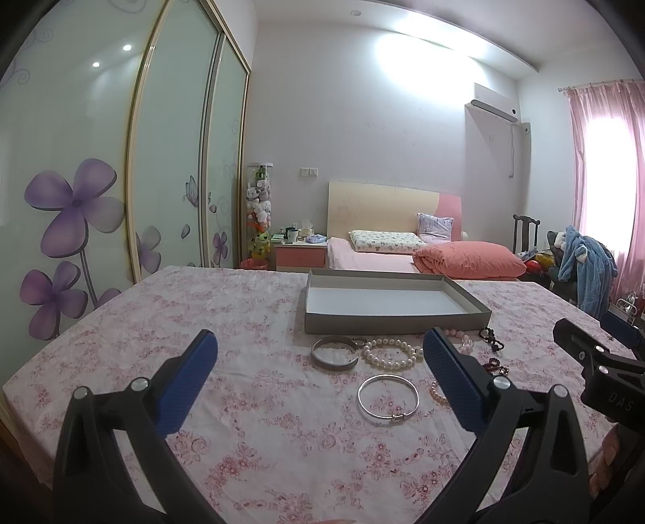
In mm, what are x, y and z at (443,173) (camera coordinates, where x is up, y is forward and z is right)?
(986, 2370, 1337)

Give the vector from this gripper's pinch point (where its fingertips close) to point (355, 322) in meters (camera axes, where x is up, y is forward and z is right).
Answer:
(-0.052, 0.221, 0.049)

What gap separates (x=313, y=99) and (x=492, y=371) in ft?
8.62

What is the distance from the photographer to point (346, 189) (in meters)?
2.35

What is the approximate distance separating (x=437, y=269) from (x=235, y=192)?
1.91 m

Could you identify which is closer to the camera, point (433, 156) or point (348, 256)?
point (348, 256)

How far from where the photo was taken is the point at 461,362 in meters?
0.08

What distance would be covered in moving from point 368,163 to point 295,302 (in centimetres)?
222.4

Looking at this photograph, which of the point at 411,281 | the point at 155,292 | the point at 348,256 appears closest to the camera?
the point at 155,292

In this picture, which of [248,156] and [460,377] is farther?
[248,156]

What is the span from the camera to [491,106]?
2.00 meters

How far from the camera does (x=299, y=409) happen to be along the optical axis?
0.715 feet

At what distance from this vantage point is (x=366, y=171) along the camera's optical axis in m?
2.35

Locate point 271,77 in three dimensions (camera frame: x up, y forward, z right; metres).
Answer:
(1.947, 2.035, -0.529)

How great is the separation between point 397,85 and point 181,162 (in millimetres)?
2300

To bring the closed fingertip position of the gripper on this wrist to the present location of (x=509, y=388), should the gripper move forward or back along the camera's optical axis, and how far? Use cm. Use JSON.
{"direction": "back", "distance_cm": 7.4}

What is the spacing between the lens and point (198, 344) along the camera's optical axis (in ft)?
0.30

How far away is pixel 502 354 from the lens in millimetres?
289

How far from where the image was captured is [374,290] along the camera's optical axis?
1.755ft

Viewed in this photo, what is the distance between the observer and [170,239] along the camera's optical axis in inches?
46.59

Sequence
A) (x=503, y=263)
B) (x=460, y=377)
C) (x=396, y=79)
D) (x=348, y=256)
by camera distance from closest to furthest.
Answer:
(x=460, y=377), (x=503, y=263), (x=348, y=256), (x=396, y=79)

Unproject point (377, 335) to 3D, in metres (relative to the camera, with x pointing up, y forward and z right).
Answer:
(-0.111, 0.360, 0.084)

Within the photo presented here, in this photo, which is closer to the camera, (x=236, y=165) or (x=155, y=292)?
(x=155, y=292)

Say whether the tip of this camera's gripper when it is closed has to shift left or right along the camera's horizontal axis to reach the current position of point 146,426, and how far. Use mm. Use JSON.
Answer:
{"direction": "left", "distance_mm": 47}

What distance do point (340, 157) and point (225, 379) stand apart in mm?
2399

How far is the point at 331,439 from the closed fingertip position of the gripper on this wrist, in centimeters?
13.5

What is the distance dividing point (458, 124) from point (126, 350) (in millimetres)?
3197
